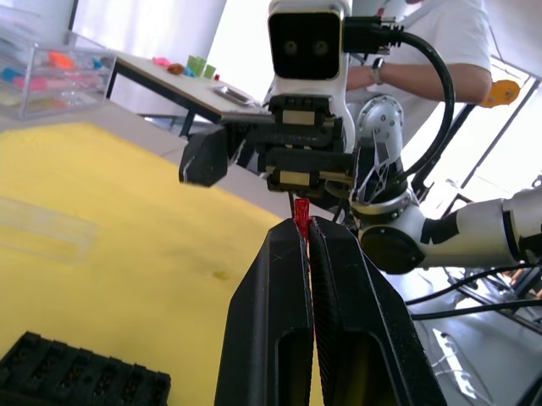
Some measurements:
Operator: Does pixel (365, 209) fall at a range of less than 19 centimetres from the camera? Answer yes or no.
Robot: No
Operator: Is pixel (145, 382) set back farther from the camera than pixel (339, 281)? Answer yes or no.
Robot: Yes
Operator: please estimate depth for pixel (491, 245)
Answer in a sentence.
Robot: Measured from the camera, pixel (491, 245) is 31.1 centimetres away.
Operator: i need the depth for pixel (420, 18)
Answer in a sentence.
Robot: Measured from the camera, pixel (420, 18) is 91.8 centimetres away.
Operator: I want to know how far pixel (76, 354) is from the camera. Answer in a sentence.
Robot: Looking through the camera, pixel (76, 354) is about 19.1 centimetres away.
Operator: Estimate, in the real 3D scene, the distance from pixel (339, 281) to pixel (491, 245). Answer in a sentence.
Robot: The distance separating pixel (339, 281) and pixel (491, 245) is roughly 31.7 centimetres.
Operator: How far is pixel (167, 380) from me, looking through this camera? Answer in a sentence.
Robot: The camera is separated from pixel (167, 380) by 20.3 centimetres.
